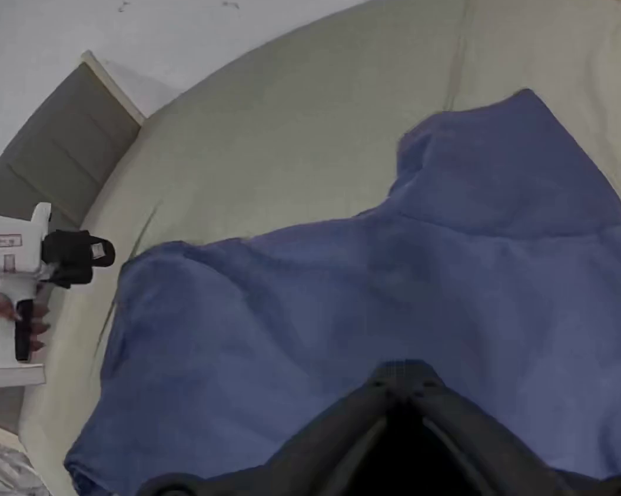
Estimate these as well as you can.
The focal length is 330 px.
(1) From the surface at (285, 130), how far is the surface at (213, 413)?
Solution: roughly 375 millimetres
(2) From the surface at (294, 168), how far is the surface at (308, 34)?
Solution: roughly 535 millimetres
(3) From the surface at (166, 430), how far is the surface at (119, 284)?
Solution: roughly 283 millimetres
